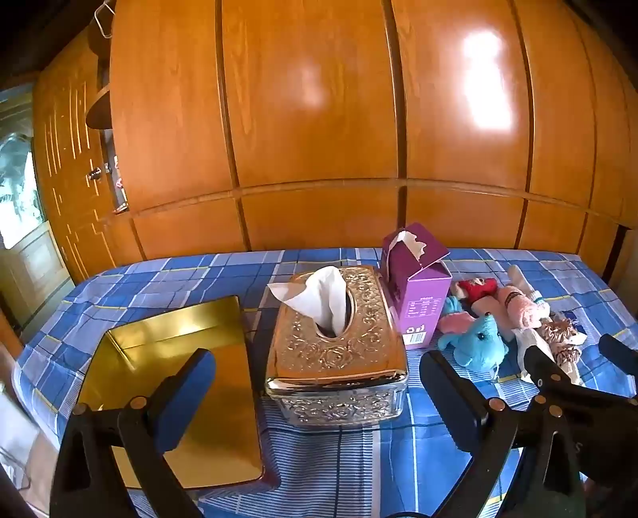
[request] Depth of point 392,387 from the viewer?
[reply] approx. 17.6 centimetres
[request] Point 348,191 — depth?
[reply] approx. 52.5 centimetres
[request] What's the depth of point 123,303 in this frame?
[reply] approx. 46.4 centimetres
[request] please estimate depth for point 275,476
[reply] approx. 16.4 centimetres
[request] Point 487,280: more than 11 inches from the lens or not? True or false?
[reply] true
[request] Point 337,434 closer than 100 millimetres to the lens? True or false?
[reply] false
